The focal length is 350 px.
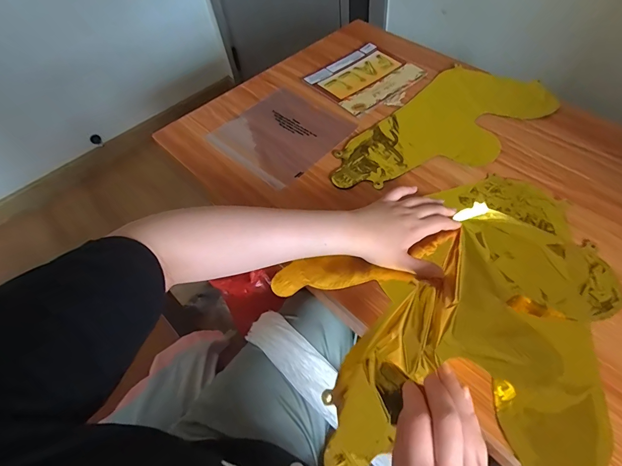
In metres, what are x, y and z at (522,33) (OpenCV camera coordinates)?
(0.602, -0.568, 0.949)

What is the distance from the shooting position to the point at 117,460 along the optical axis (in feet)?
0.80

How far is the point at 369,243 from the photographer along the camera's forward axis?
0.42 m

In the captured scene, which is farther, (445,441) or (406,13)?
(406,13)

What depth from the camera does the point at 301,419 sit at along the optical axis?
0.54 metres

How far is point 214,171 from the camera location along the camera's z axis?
2.012 ft

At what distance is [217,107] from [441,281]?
544mm

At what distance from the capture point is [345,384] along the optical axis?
361 millimetres

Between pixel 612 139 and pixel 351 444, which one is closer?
pixel 351 444

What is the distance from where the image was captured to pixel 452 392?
27.7 centimetres

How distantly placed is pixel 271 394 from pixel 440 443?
1.139ft

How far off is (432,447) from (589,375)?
0.747 ft

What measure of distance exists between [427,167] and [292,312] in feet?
1.10

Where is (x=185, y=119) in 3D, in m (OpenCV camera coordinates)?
(-0.226, -0.208, 0.658)

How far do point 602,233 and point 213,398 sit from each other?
61.5 cm

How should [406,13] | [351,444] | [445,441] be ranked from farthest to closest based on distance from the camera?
[406,13]
[351,444]
[445,441]

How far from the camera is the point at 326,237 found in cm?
40.9

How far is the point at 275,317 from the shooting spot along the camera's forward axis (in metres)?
0.61

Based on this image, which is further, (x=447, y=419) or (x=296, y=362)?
(x=296, y=362)

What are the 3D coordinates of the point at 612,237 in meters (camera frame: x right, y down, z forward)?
(0.404, 0.006, 0.436)

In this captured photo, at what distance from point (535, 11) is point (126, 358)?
1.51m

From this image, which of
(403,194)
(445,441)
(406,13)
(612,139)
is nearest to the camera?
(445,441)

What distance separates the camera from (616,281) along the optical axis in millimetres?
400
